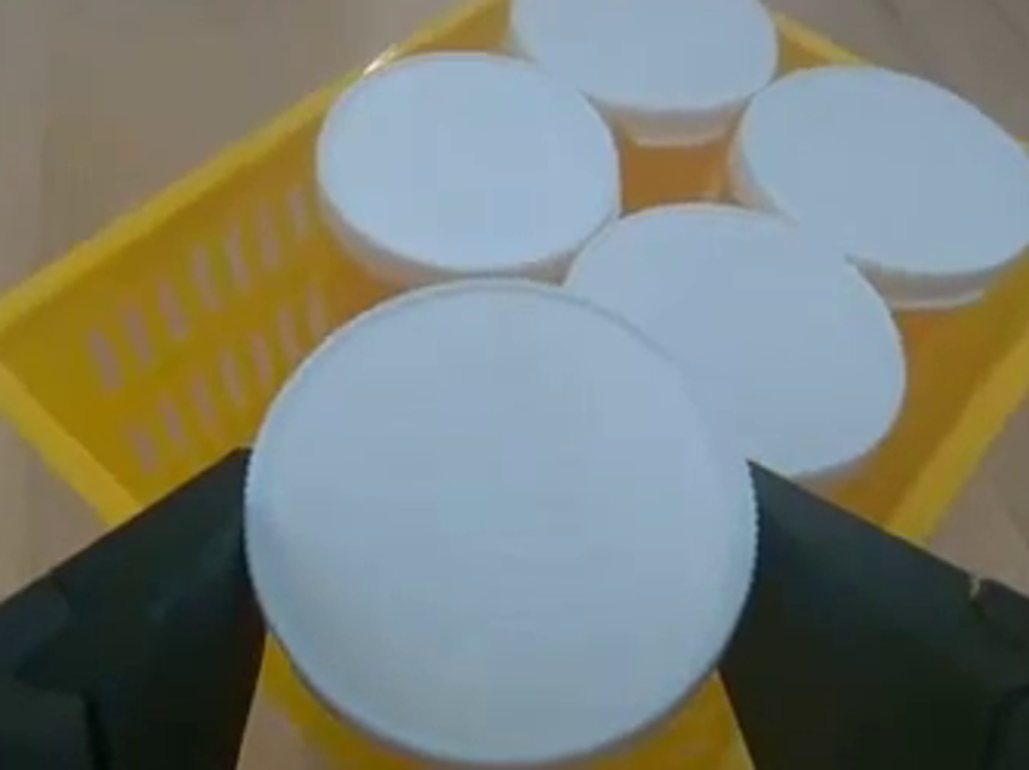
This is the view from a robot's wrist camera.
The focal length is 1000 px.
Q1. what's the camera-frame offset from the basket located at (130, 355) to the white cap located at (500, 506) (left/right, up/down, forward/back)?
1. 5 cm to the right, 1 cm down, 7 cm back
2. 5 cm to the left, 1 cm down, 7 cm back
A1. 1. 5 cm to the right, 1 cm down, 7 cm back

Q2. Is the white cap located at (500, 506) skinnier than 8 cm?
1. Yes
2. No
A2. 1. Yes

